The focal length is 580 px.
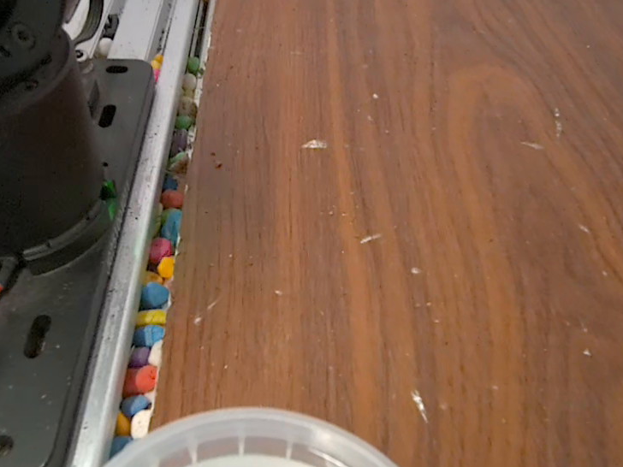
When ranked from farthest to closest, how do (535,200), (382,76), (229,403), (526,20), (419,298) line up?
(526,20) > (382,76) > (535,200) > (419,298) > (229,403)

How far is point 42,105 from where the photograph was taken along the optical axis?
0.539 ft

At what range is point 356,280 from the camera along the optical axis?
0.691 ft

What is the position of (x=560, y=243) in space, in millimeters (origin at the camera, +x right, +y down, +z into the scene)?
(92, 4, 229)

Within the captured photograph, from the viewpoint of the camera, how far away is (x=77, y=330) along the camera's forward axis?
17.6 centimetres

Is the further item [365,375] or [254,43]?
[254,43]

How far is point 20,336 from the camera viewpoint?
0.568 ft

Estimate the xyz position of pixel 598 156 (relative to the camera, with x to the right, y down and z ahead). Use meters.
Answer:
(0.120, -0.029, 0.265)

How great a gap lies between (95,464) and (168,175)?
0.128 metres

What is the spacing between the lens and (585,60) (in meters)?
0.317

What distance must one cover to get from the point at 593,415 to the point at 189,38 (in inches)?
9.83

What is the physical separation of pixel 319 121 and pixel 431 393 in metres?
0.136

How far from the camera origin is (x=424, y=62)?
0.310 metres

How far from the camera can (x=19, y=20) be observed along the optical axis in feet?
0.431

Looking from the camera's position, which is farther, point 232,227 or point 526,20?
point 526,20

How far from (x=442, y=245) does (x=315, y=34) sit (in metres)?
0.153

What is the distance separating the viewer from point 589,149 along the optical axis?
26.8 centimetres

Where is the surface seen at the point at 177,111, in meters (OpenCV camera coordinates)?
(-0.065, -0.054, 0.273)

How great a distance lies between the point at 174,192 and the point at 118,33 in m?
0.109

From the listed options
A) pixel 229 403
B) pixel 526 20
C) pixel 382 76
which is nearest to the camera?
pixel 229 403

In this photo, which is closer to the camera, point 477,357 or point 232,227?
point 477,357

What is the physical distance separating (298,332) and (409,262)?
5.1 cm

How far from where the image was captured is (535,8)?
353 millimetres
